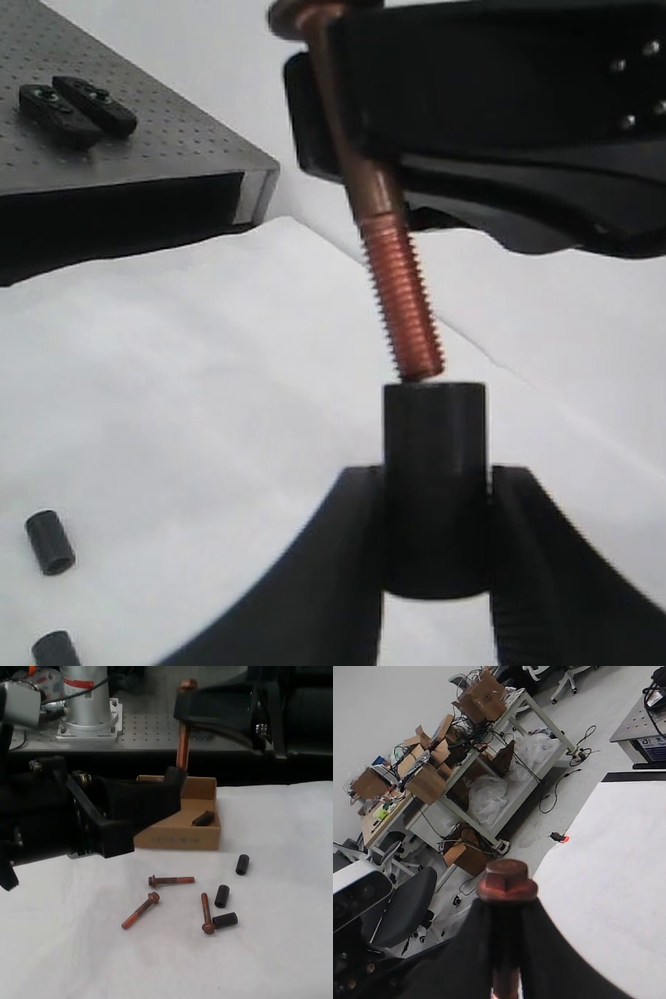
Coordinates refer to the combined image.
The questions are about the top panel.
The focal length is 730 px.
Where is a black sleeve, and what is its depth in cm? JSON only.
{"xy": [436, 491], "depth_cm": 11.2}
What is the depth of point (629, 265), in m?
0.740
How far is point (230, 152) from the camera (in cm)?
87.2
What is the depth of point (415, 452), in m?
0.114
